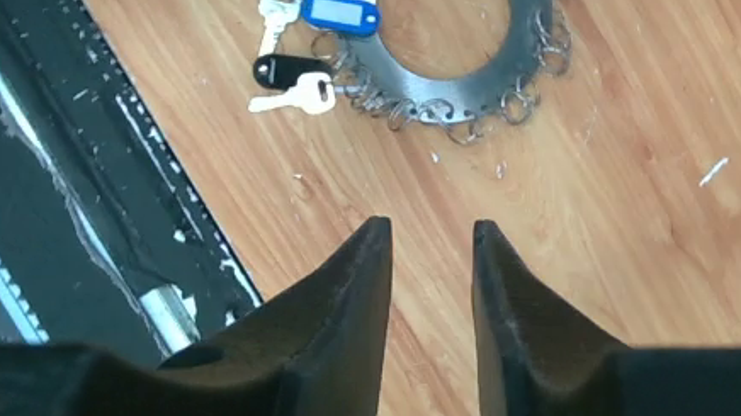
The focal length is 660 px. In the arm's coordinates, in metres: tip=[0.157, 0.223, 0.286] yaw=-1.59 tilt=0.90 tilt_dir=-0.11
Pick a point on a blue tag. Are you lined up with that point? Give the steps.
Blue tag: pixel (333, 12)
Spot straight below the gripper: (396, 192)
Offset right in the image: about -0.039 m
Offset up in the image: about 0.109 m
Image right, in the arm's axes = (cos(yaw), sin(yaw)) = (cos(-1.59), sin(-1.59)) = (-0.019, -1.000)
Image up, in the arm's axes = (-sin(yaw), cos(yaw)) = (1.000, -0.019)
Move = offset right * image right + offset up * image up = -0.039 * (-0.019, -1.000) + 0.109 * (1.000, -0.019) = (0.110, 0.037) m
Target = tip + move = (0.157, 0.223) + (0.110, 0.037) = (0.267, 0.260) m
Length of the move = sqrt(0.110^2 + 0.037^2) = 0.116 m
Lined up (within 0.02 m)? 0.116 >= 0.02, so no
